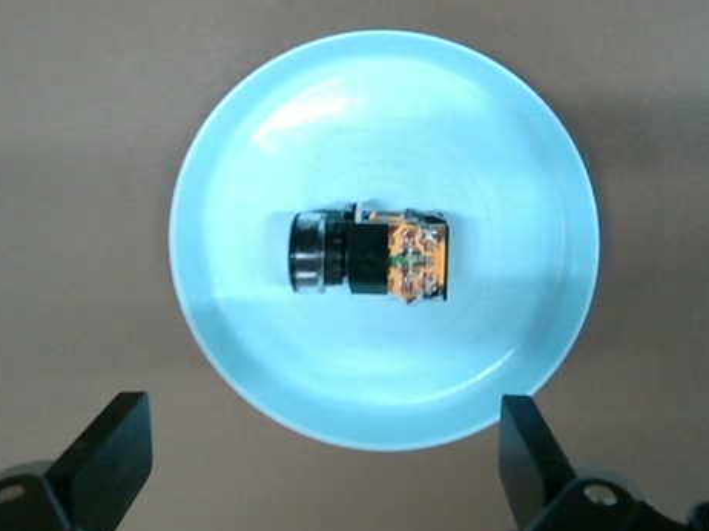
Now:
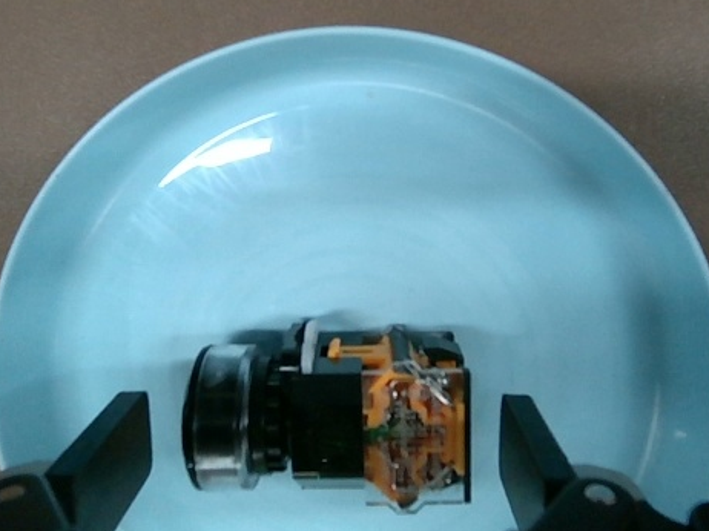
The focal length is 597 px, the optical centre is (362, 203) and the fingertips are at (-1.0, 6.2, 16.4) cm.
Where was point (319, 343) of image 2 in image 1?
[364, 214]
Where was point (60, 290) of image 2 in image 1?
[210, 182]
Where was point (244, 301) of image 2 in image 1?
[319, 190]
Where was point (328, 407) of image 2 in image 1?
[369, 243]
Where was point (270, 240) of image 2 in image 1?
[336, 154]
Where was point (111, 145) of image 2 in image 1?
[242, 99]
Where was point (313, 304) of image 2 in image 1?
[360, 193]
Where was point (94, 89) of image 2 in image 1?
[232, 60]
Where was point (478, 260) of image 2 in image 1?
[459, 171]
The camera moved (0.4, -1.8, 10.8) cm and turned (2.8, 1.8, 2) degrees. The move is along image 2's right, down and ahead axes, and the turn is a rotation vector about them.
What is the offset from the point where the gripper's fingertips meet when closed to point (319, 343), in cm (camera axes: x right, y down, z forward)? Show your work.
Same point in image 1: (364, 214)
Lens distortion: small
Corrected for the turn = (364, 214) rotated by (-2.8, -1.8, -2) degrees = (346, 243)
Shift in y = 243 - 343 = -100 px
Pixels from centre = 243 - 203 = 40 px
Depth = (focal length * move down - pixels from centre * move ahead) / shift = (597 * (-1.8) - 40 * 10.8) / (-100) = (-1074.6 - 432) / (-100) = -1506.6 / (-100) = 15.1 cm
Right of the camera = (x - centre x) * depth / focal length = (319 - 362) * 15.1 / 597 = -1.1 cm
Down from the camera = (y - centre y) * depth / focal length = (343 - 203) * 15.1 / 597 = 3.5 cm
Offset = (right, down, depth) - fingertips = (-1.1, 3.5, 15.1) - (-1.0, 6.2, 16.4) = (-0.1, -2.7, -1.3) cm
Would closing now pinch that exact spot? no
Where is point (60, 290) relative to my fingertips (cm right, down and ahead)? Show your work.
Same point in image 1: (210, 182)
Lens distortion: small
Corrected for the turn = (210, 182) rotated by (-2.8, -1.8, -2) degrees = (190, 217)
Shift in x = 190 - 60 = 130 px
Pixels from centre = 190 - 362 = -172 px
Depth = (focal length * move right - pixels from centre * move ahead) / shift = (597 * 0.4 - (-172) * 10.8) / 130 = (238.8 - (-1857.6)) / 130 = 2096.4 / 130 = 16.1 cm
Right of the camera = (x - centre x) * depth / focal length = (60 - 362) * 16.1 / 597 = -8.1 cm
Down from the camera = (y - centre y) * depth / focal length = (290 - 203) * 16.1 / 597 = 2.3 cm
Offset = (right, down, depth) - fingertips = (-8.1, 2.3, 16.1) - (-1.0, 6.2, 16.4) = (-7.1, -3.9, -0.3) cm
Would closing now pinch that exact spot? no
